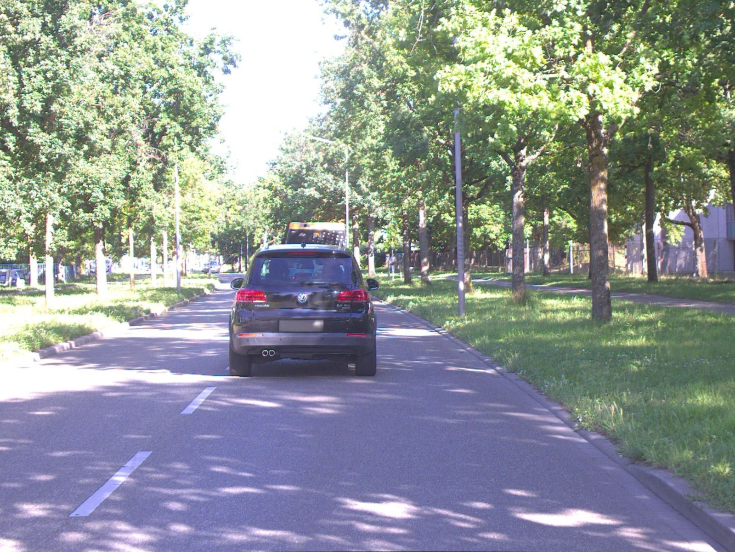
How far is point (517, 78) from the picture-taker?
24219 mm

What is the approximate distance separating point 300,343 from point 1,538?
9889mm

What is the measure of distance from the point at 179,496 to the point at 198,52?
51.8m

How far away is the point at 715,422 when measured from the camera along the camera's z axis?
12551mm

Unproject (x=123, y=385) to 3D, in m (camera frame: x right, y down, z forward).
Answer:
(-3.05, 1.35, 19.73)

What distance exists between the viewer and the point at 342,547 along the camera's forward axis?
8386 millimetres

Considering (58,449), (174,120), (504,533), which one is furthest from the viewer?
(174,120)

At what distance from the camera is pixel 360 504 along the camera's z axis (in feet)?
32.0

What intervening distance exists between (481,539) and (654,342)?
49.8 feet

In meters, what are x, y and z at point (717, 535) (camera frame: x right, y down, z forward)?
(1.92, 1.41, 8.60)

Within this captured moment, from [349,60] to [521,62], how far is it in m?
16.4

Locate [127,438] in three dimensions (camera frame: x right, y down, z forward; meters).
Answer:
(-2.07, 1.39, 13.67)

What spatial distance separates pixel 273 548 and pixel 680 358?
12660 millimetres

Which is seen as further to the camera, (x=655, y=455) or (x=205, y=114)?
(x=205, y=114)

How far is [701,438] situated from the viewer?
11.0 m

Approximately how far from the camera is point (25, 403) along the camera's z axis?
17708 millimetres

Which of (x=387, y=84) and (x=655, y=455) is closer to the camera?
(x=655, y=455)

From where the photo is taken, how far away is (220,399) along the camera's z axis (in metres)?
16.8

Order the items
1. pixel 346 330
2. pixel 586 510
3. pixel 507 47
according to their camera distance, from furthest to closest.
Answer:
pixel 507 47 > pixel 346 330 > pixel 586 510

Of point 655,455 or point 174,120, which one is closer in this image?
point 655,455

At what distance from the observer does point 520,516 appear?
30.6 feet

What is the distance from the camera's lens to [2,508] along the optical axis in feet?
32.1

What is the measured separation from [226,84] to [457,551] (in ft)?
164
